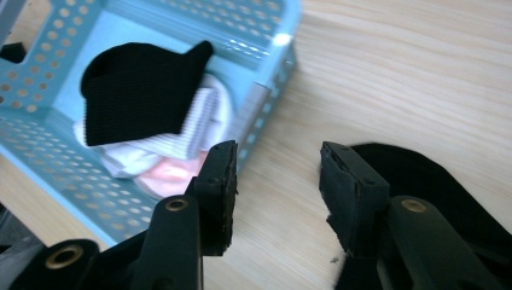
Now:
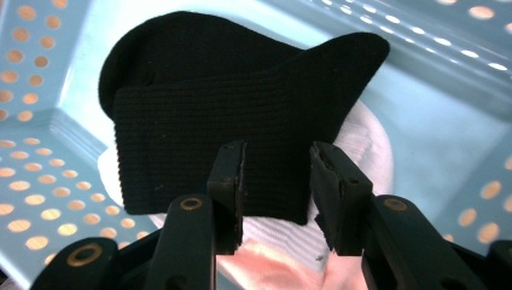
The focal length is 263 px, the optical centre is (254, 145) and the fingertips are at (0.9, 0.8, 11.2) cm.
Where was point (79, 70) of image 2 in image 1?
[70, 83]
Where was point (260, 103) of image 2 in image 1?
[161, 81]
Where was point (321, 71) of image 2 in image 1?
[191, 63]
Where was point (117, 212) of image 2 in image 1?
[82, 159]
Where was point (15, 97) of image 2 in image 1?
[28, 94]
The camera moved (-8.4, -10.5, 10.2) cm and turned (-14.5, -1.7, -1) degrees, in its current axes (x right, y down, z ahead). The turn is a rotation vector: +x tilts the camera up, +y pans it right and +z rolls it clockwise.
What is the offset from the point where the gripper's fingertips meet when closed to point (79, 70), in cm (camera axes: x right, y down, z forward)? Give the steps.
Match in image 1: (70, 83)
Lens distortion: small
Without the rotation = (70, 83) rotated by (14.5, 1.7, 1) degrees = (66, 5)
Parallax in y = 5 - 70 = -65 px
Pixels from centre = 5 - 145 = -140 px
Depth = (focal length × move down - pixels from centre × move ahead) / parallax = (263 × (-10.5) - (-140) × 10.2) / (-65) = (-2761.5 - (-1428)) / (-65) = -1333.5 / (-65) = 20.5 cm
Right of the camera ≈ -13.9 cm
Down from the camera ≈ -5.9 cm
Offset = (right, down, depth) - fingertips = (-13.9, -5.9, 20.5) - (0.9, 0.8, 11.2) = (-14.8, -6.7, 9.3) cm
Would closing now pinch that exact spot? no
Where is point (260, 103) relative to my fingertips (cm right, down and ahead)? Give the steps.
Match in image 1: (161, 81)
Lens distortion: small
Without the rotation = (161, 81) rotated by (14.5, 1.7, 1) degrees = (163, 3)
Parallax in y = 3 - 103 = -100 px
Pixels from centre = 3 - 145 = -142 px
Depth = (focal length × move down - pixels from centre × move ahead) / parallax = (263 × (-10.5) - (-142) × 10.2) / (-100) = (-2761.5 - (-1448.4)) / (-100) = -1313.1 / (-100) = 13.1 cm
Right of the camera = (x - centre x) × depth / focal length = (260 - 254) × 13.1 / 263 = 0.3 cm
Down from the camera = (y - centre y) × depth / focal length = (103 - 145) × 13.1 / 263 = -2.1 cm
Offset = (right, down, depth) - fingertips = (0.3, -2.1, 13.1) - (0.9, 0.8, 11.2) = (-0.6, -2.9, 1.9) cm
Would closing now pinch that exact spot? no
